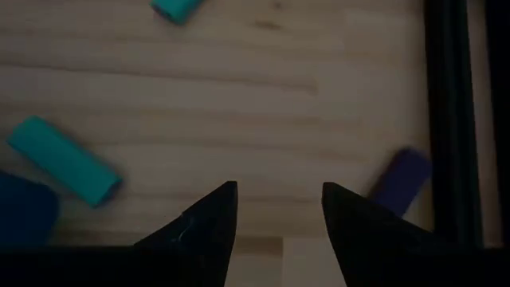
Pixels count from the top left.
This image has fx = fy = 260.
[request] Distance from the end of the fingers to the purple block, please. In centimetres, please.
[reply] 12
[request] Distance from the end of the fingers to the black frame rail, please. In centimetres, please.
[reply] 17
